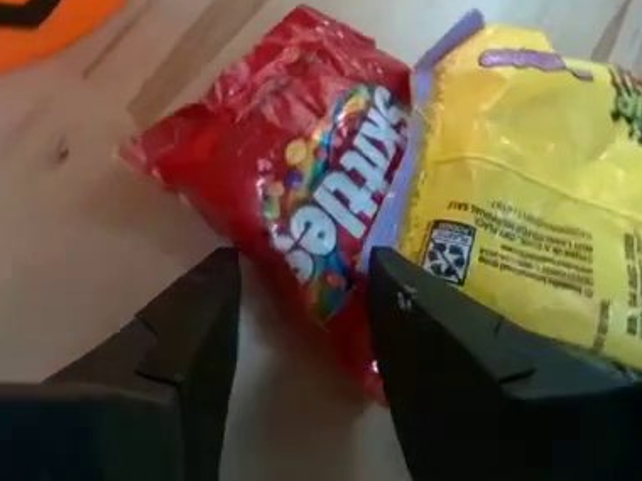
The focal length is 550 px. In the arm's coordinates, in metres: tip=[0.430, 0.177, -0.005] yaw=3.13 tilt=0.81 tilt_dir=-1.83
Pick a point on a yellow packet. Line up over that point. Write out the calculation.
Yellow packet: at (568, 194)
Spot straight below the gripper: (309, 277)
Gap right in the picture ≈ 0.053 m
Gap up in the picture ≈ 0.017 m
Picture right, in the arm's axes = (cos(yaw), sin(yaw)) = (cos(3.13), sin(3.13)) = (-1.000, 0.012)
Picture up, in the arm's axes = (-sin(yaw), cos(yaw)) = (-0.012, -1.000)
Move = gap right * picture right + gap up * picture up = 0.053 * (-1.000, 0.012) + 0.017 * (-0.012, -1.000) = (-0.053, -0.016) m
Target = tip + move = (0.430, 0.177) + (-0.053, -0.016) = (0.377, 0.161) m
Distance to move = sqrt((-0.053)^2 + (-0.016)^2) = 0.055 m
Lined up to begin with (within 0.02 m)? 0.055 >= 0.02, so no
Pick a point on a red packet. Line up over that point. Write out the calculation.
Red packet: at (296, 178)
Spot straight below the gripper: (309, 277)
Gap right in the picture ≈ -0.004 m
Gap up in the picture ≈ 0.017 m
Picture right, in the arm's axes = (cos(yaw), sin(yaw)) = (cos(3.13), sin(3.13)) = (-1.000, 0.012)
Picture up, in the arm's axes = (-sin(yaw), cos(yaw)) = (-0.012, -1.000)
Move = gap right * picture right + gap up * picture up = -0.004 * (-1.000, 0.012) + 0.017 * (-0.012, -1.000) = (0.004, -0.017) m
Target = tip + move = (0.430, 0.177) + (0.004, -0.017) = (0.434, 0.160) m
Distance to move = sqrt(0.004^2 + (-0.017)^2) = 0.017 m
Lined up to begin with (within 0.02 m)? 0.017 < 0.02, so yes
